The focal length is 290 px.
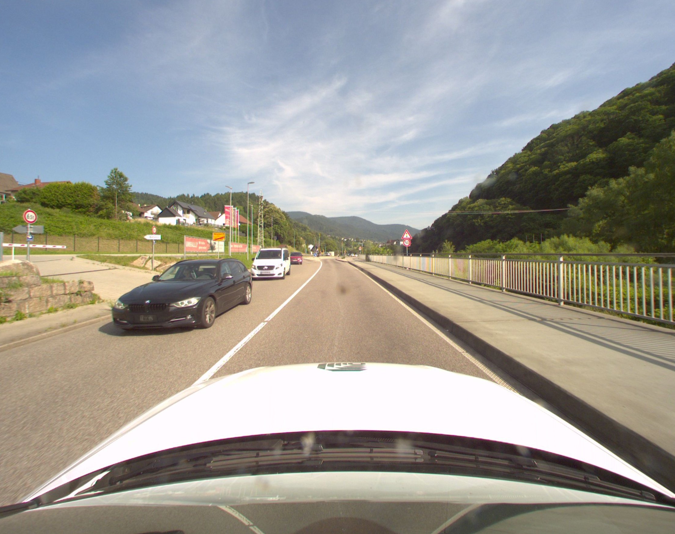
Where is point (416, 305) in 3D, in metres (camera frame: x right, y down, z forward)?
(2.15, 1.03, 8.09)

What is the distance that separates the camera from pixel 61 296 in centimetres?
782

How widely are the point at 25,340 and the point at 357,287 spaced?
9.77m

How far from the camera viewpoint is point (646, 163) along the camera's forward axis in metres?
58.2

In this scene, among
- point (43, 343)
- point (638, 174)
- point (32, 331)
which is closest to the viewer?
point (43, 343)

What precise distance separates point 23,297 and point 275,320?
5882 mm

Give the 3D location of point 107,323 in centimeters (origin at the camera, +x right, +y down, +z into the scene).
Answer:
(-523, 126, 679)

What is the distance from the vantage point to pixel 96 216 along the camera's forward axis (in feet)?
188

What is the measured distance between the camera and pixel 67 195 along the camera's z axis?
57.4m

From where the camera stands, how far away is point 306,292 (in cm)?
1109

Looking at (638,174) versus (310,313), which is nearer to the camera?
(310,313)

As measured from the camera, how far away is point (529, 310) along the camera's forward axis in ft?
21.1

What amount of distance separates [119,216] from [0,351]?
65816mm

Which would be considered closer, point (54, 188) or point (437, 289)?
point (437, 289)

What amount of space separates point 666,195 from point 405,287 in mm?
76950

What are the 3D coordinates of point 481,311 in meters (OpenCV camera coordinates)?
(3.08, 0.93, 6.37)

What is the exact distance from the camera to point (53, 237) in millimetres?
39953

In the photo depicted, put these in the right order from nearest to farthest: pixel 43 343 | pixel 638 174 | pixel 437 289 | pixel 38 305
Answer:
pixel 43 343, pixel 38 305, pixel 437 289, pixel 638 174

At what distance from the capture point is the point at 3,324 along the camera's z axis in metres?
6.20

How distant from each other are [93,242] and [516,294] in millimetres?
55659

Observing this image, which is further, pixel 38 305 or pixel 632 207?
pixel 632 207

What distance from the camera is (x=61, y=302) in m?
7.77

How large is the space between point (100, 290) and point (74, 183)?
6712 centimetres
